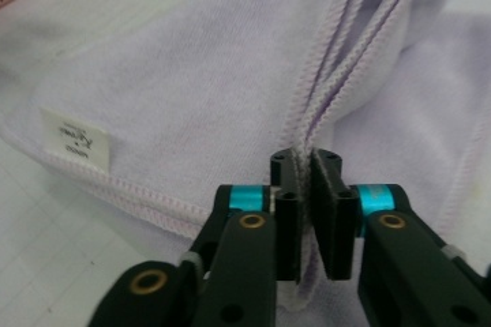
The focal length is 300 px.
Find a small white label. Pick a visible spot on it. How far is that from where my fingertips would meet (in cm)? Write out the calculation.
Where the fingertips would meet: pixel (295, 180), depth ≈ 11.2 cm
Small white label: pixel (74, 138), depth ≈ 14.8 cm
Forward = object depth - fingertip depth = 14.8 - 11.2 = 3.6 cm
Right of the fingertips ≈ -10.8 cm
Down from the fingertips ≈ -1.9 cm
Distance = sqrt(forward^2 + right^2 + down^2) = sqrt(3.6^2 + (-10.8)^2 + (-1.9)^2) = 11.5 cm
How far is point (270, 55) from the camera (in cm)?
16.9
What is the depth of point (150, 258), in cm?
12.2
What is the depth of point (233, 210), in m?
0.082
